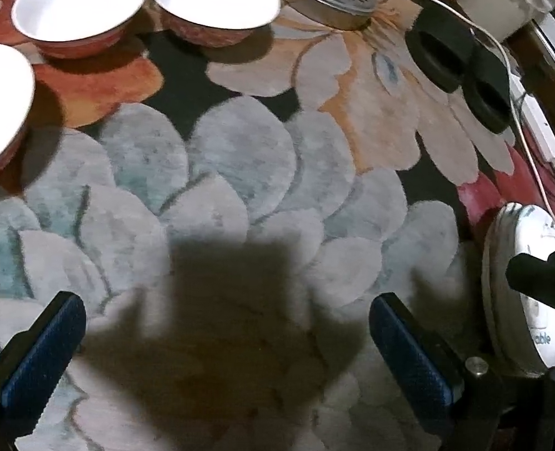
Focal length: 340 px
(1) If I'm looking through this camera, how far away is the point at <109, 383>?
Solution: Its depth is about 168 millimeters.
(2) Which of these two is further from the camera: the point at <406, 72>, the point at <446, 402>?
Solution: Probably the point at <406, 72>.
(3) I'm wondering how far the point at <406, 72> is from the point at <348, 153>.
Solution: It comes to 186 millimeters.
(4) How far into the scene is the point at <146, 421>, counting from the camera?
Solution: 168 millimeters from the camera.
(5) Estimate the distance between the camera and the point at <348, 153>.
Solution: Maybe 290 millimeters.
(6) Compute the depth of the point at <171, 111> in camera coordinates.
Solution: Somewhere near 239 millimeters.
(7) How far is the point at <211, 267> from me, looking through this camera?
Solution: It's 215 millimeters away.
